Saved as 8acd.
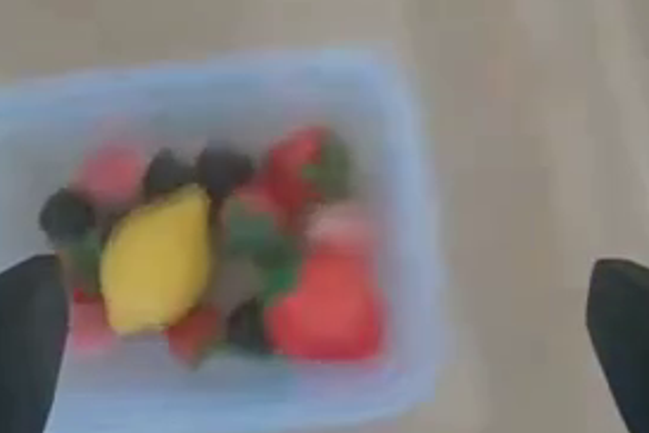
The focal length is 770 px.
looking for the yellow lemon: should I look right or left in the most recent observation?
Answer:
left
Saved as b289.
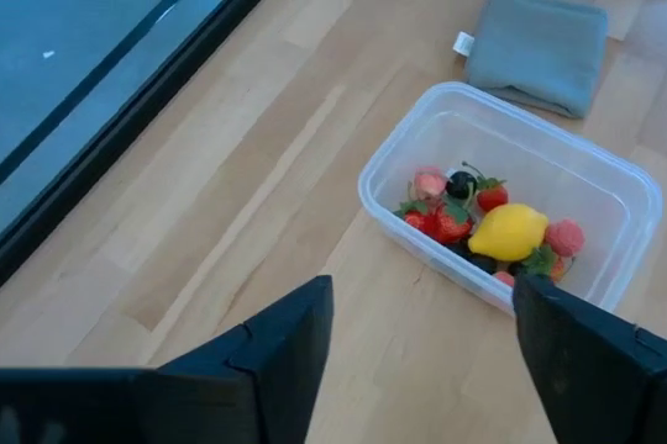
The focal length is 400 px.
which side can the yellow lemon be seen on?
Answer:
right
